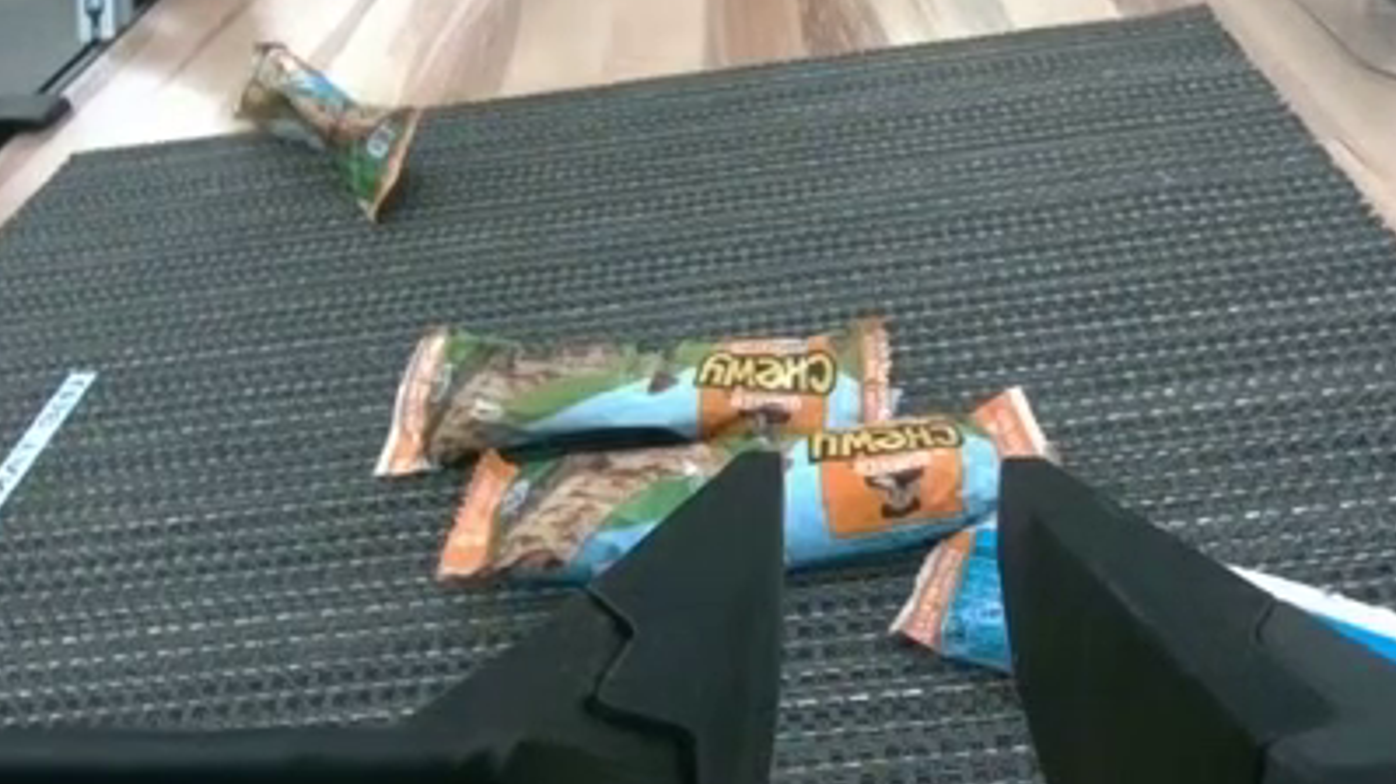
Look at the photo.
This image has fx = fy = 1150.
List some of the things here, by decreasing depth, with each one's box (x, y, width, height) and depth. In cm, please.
- colorful snack package: [234, 42, 186, 178]; 45.0 cm
- colorful snack package: [378, 318, 514, 158]; 29.2 cm
- colorful snack package: [437, 388, 613, 193]; 24.5 cm

